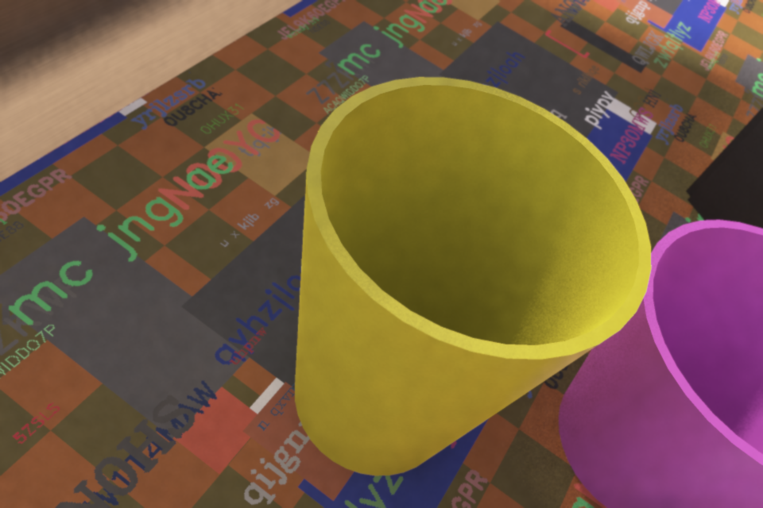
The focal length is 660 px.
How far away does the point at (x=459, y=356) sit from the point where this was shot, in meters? 0.127
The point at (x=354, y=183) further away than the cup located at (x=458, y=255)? no
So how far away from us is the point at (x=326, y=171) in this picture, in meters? 0.155
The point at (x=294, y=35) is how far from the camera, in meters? 0.341
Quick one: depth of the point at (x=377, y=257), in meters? 0.215
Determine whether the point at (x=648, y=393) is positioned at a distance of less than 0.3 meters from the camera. yes
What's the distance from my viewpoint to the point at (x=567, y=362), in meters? 0.137
